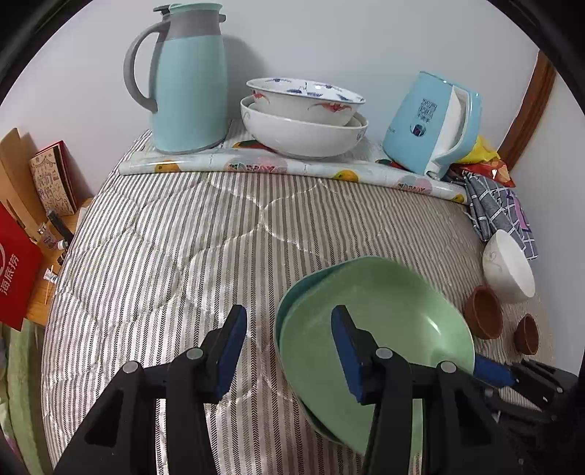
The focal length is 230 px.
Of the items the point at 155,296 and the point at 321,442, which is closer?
the point at 321,442

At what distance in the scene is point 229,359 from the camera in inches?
3.06

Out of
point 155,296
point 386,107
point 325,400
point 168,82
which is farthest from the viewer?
point 386,107

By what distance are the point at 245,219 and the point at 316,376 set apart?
0.174 metres

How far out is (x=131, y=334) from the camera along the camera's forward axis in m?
0.153

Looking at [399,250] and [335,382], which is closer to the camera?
[335,382]

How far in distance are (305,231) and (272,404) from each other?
0.574 feet

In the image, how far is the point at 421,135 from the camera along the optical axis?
0.984 ft

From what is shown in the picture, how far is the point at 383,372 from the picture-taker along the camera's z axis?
0.221ft

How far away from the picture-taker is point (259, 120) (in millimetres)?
243

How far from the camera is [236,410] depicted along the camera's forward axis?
138 mm

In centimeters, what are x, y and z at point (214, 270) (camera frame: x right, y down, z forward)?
(-7.0, 1.5, 20.3)

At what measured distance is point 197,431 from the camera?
0.041 metres

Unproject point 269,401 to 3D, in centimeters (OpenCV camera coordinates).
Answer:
(-1.5, 11.4, 14.6)

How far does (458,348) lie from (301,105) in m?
0.300

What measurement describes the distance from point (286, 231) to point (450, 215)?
0.304 metres

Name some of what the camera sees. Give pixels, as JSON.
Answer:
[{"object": "teal plate", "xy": [283, 310]}]

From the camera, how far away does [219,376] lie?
6.6 centimetres
